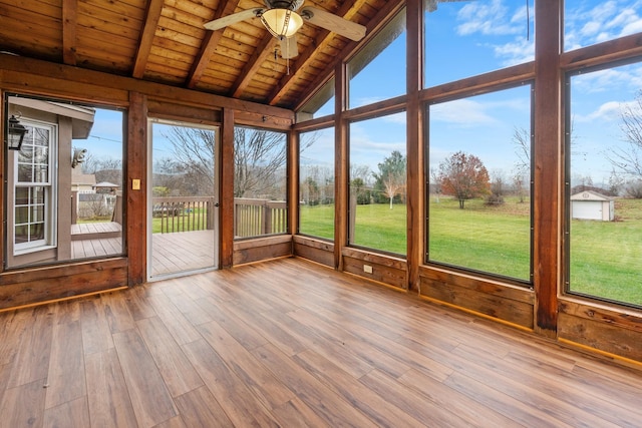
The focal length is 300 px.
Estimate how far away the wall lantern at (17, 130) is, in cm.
319.3
